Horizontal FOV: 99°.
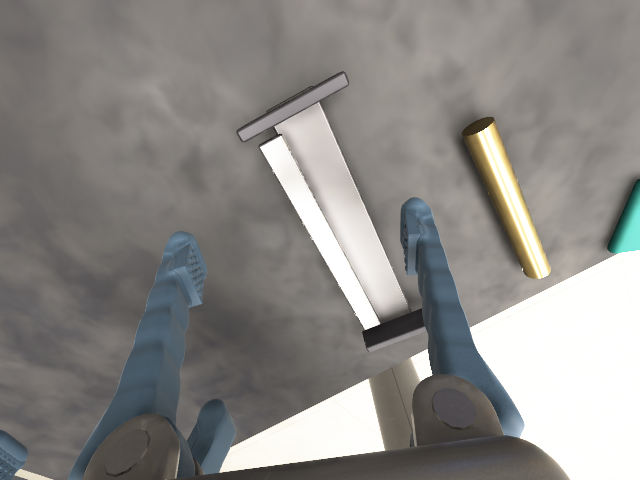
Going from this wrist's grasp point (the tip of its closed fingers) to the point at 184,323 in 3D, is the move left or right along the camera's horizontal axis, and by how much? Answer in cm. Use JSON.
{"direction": "left", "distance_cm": 5.0}

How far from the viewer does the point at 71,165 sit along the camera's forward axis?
19.1 cm

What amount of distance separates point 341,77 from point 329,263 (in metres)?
0.130

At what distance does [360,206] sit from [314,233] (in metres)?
0.041

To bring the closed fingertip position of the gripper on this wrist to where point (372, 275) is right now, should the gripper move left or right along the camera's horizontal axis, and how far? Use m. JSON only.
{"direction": "right", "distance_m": 0.058}

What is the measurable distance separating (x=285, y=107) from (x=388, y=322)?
0.209 meters

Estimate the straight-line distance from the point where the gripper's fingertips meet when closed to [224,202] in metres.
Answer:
0.074

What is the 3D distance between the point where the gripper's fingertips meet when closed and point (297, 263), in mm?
69

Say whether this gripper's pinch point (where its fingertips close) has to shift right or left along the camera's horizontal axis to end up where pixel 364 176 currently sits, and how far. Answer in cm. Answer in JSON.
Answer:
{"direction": "right", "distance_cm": 4.6}

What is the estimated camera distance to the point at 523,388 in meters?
1.908

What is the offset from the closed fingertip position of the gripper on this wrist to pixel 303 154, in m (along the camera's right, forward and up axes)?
(0.001, 0.013, 0.056)

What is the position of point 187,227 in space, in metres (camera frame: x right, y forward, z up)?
(-0.105, 0.219, 0.010)

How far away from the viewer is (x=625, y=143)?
0.208m

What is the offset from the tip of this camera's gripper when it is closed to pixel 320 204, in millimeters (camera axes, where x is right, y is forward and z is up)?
(13, 31, 24)

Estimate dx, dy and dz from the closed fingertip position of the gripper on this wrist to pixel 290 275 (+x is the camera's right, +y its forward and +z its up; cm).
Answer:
(-1.4, 7.1, -3.4)

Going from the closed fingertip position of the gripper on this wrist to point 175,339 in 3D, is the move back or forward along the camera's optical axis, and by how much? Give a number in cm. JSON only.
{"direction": "back", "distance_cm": 6.6}

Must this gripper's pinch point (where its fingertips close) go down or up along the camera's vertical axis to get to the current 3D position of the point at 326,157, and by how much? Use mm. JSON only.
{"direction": "up", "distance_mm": 54}

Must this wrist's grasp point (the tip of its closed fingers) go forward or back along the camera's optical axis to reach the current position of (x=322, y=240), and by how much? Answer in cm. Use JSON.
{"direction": "forward", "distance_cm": 3.7}

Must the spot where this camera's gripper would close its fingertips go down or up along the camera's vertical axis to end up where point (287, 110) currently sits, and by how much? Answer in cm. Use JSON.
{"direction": "up", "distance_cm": 7.0}

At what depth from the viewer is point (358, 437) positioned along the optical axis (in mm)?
2086
